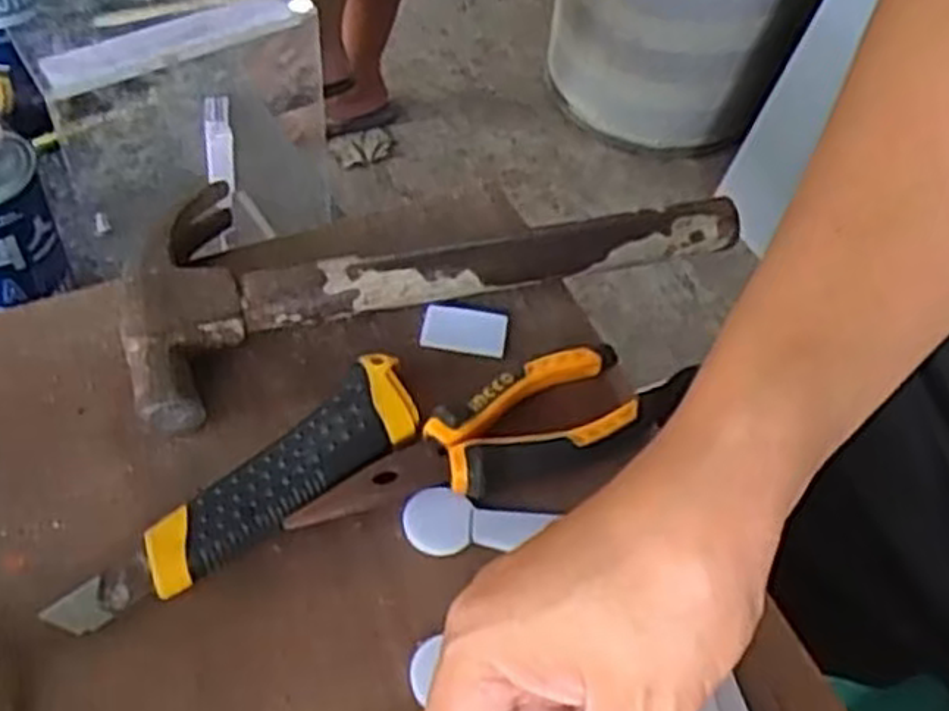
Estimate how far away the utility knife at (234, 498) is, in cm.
39.9
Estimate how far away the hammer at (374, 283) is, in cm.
47.5
